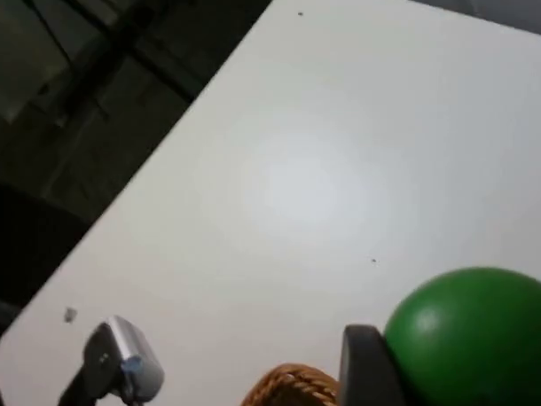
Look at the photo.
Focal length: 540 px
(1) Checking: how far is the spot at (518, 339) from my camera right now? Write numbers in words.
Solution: Ten centimetres
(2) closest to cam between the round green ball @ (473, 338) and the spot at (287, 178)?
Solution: The round green ball @ (473, 338)
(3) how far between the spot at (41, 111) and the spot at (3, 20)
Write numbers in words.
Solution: Forty-four centimetres
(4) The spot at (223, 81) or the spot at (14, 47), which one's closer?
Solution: The spot at (223, 81)
